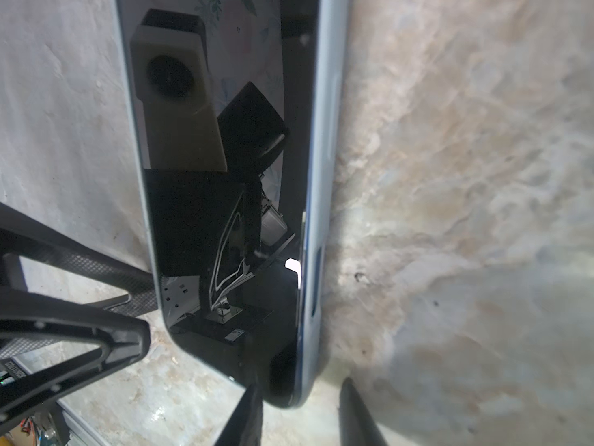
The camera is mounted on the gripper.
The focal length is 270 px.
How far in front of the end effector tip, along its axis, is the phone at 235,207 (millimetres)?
23 mm.

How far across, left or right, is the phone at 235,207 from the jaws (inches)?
Left by 0.8 in.

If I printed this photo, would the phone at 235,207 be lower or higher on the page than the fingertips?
Higher.

